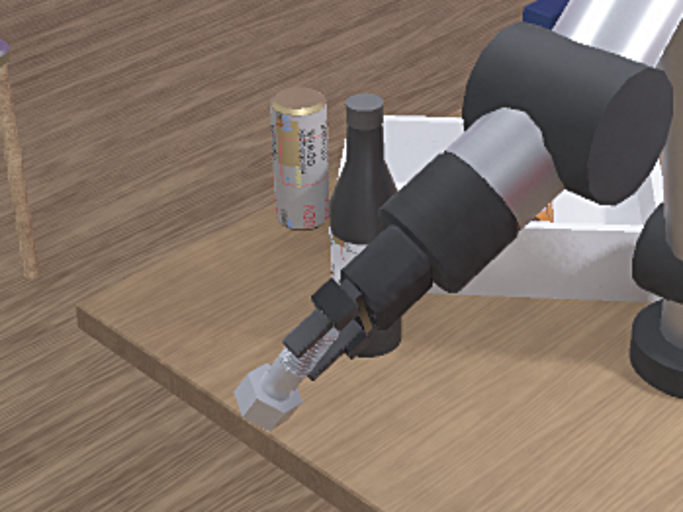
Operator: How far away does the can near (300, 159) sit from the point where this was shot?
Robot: 138.5 centimeters
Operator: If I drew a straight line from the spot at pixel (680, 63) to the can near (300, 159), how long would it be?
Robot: 46.0 centimeters
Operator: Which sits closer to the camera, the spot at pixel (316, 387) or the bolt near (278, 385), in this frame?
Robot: the bolt near (278, 385)
